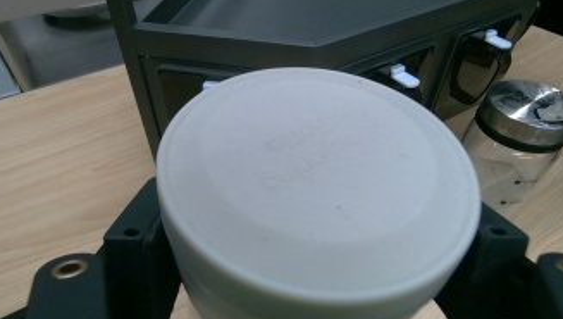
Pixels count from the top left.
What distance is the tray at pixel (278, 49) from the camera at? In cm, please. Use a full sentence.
The tray at pixel (278, 49) lies at roughly 24.9 cm from the camera.

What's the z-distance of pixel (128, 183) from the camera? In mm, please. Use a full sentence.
Pixel (128, 183) is at a depth of 346 mm.

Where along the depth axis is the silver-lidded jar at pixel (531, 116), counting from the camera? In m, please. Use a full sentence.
In camera coordinates, the silver-lidded jar at pixel (531, 116) has a depth of 0.263 m.

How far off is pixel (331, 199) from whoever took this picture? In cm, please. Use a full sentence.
The distance between the lens and pixel (331, 199) is 6.6 cm.

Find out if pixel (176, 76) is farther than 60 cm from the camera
No

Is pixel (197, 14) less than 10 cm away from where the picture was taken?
No

